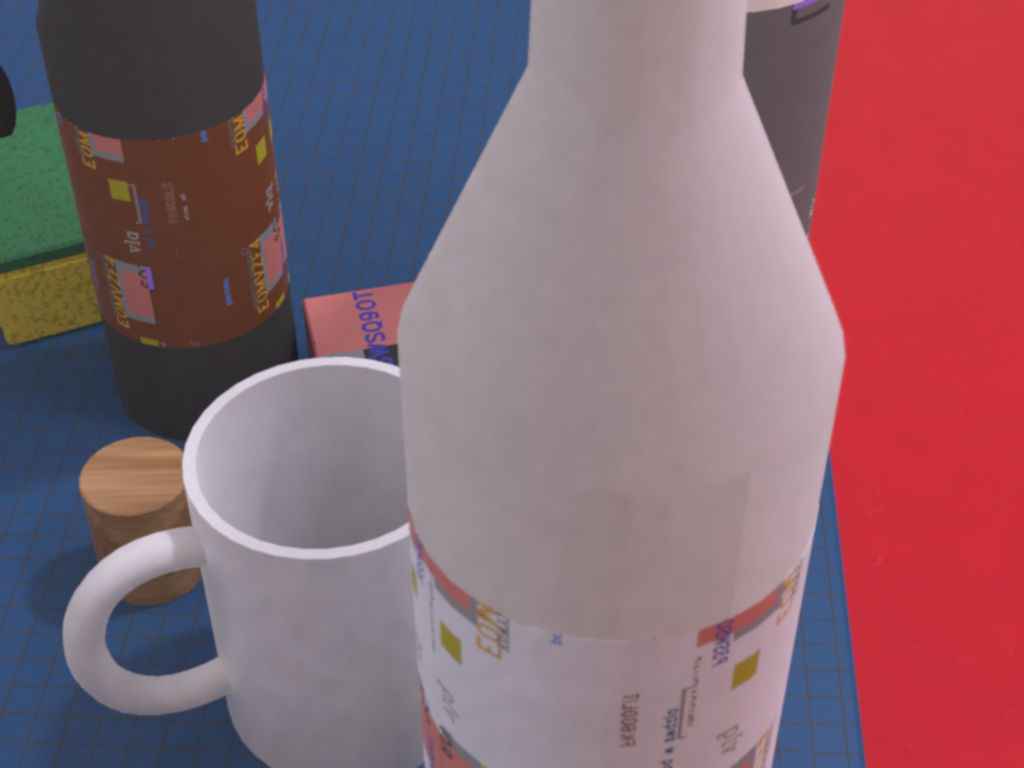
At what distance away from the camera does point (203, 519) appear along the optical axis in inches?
14.98

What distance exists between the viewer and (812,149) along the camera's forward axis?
1.566 ft

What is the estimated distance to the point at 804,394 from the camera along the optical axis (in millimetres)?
261

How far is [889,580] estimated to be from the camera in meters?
1.645

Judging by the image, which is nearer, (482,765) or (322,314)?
(482,765)

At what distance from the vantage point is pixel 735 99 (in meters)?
0.241

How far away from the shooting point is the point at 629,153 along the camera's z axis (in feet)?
0.772

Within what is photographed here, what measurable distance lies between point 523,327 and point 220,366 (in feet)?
0.897

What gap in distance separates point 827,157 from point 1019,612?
778mm

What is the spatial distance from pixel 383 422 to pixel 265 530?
0.158 ft

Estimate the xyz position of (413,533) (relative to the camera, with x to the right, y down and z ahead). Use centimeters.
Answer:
(-1.8, 2.7, 29.9)

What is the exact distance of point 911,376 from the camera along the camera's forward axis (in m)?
1.867

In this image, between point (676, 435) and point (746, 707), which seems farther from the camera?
point (746, 707)

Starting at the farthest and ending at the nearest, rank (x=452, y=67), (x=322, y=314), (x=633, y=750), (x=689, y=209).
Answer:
(x=452, y=67), (x=322, y=314), (x=633, y=750), (x=689, y=209)

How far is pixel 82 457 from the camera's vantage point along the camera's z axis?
0.521 m

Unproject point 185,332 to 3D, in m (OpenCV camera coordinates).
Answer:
(-0.098, -0.015, 0.495)

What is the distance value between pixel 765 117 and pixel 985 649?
4.055ft

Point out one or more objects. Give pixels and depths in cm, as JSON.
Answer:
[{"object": "cylinder", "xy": [138, 506], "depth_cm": 45.2}]
